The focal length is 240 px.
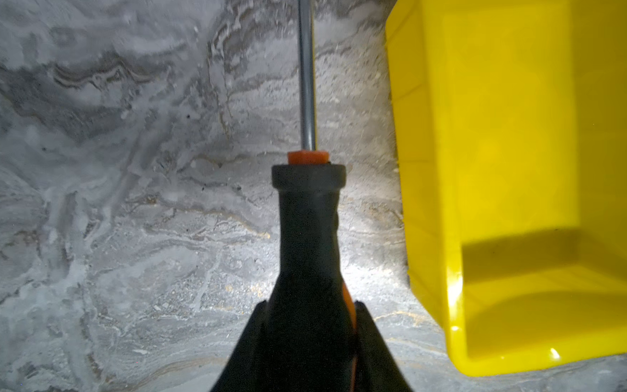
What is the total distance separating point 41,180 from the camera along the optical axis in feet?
0.630

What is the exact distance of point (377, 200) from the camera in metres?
0.208

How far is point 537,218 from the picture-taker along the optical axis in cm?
21.1

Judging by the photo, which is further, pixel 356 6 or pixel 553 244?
pixel 553 244

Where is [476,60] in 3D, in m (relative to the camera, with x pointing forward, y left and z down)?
(0.195, -0.138, -0.107)

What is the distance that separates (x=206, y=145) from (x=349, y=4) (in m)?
0.160

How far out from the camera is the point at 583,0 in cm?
18.1

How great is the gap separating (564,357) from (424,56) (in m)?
0.186

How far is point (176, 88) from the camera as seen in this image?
0.190 metres

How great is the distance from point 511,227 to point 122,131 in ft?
1.111

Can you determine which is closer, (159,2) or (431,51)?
(431,51)

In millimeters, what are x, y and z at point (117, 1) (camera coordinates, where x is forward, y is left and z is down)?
(181, 153, -142)

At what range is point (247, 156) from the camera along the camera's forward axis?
0.198 meters

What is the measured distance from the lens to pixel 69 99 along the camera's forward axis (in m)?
0.187

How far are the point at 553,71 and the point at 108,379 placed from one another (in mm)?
454

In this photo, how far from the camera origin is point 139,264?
20.3 centimetres

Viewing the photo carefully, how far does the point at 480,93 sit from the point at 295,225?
0.697 feet

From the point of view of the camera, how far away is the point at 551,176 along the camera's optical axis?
20.8 cm

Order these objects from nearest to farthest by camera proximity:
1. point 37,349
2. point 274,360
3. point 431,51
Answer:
point 274,360, point 431,51, point 37,349

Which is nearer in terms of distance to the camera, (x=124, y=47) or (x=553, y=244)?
(x=124, y=47)

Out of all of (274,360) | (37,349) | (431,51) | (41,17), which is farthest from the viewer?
(37,349)

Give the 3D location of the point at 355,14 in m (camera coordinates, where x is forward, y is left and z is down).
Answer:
(0.191, -0.035, -0.141)

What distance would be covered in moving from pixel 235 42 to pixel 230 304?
20.5 cm
